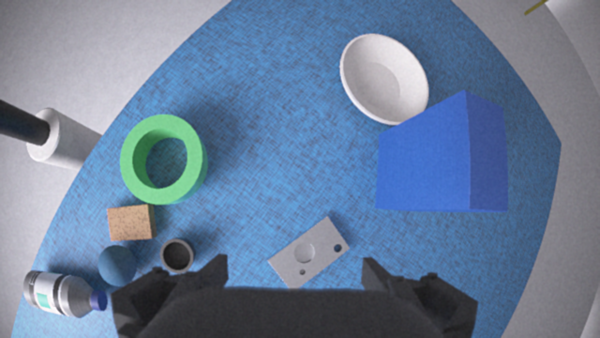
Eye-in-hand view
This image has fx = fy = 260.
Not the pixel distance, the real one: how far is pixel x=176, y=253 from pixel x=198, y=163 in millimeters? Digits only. 132
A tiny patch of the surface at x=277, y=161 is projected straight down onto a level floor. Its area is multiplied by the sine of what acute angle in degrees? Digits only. 90
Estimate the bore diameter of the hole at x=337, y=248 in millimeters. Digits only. 13
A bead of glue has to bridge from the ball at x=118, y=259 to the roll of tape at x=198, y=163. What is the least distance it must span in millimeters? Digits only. 75
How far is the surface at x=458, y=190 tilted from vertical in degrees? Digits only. 0
